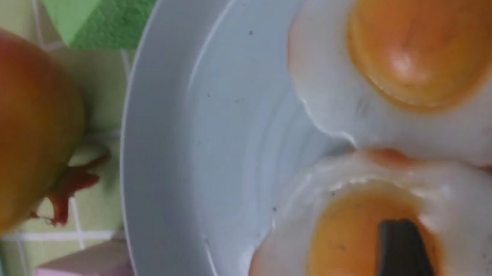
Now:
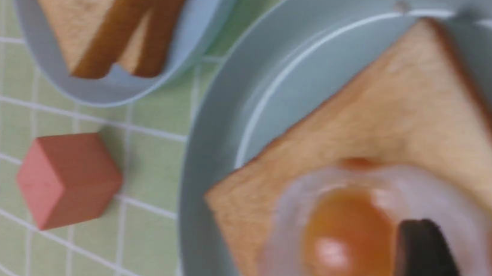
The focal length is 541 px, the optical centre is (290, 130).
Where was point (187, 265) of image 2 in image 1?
out of view
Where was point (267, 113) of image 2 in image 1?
out of view
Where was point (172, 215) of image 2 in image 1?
out of view
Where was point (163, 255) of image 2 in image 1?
out of view
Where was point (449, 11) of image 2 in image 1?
out of view
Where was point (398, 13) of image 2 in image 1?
out of view
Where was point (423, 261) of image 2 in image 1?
on the gripper
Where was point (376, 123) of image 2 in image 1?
out of view
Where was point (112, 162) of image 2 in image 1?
out of view
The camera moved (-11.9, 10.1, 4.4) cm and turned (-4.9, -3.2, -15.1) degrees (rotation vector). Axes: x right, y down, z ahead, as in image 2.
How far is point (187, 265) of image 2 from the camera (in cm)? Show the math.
Same point in image 1: out of view, so can't triangulate
Depth ≈ 24.4 cm
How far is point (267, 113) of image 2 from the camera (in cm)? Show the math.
Same point in image 1: out of view, so can't triangulate
Depth ≈ 23.4 cm
